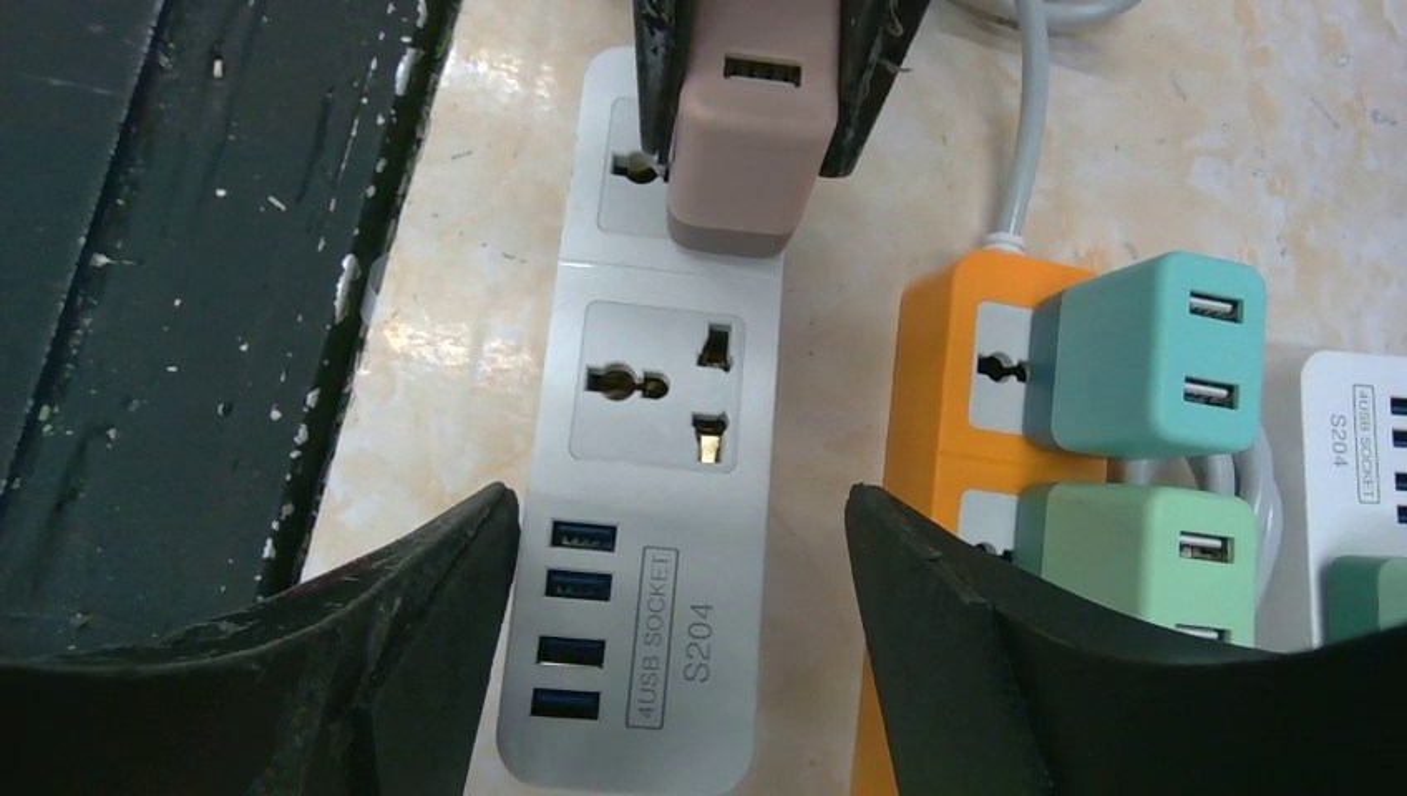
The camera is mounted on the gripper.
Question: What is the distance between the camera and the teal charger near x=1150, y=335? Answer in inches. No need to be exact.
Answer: 6

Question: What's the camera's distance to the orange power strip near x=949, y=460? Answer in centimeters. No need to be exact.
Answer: 18

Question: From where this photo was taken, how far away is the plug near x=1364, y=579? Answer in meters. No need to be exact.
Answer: 0.18

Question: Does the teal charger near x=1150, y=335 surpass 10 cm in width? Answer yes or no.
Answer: no

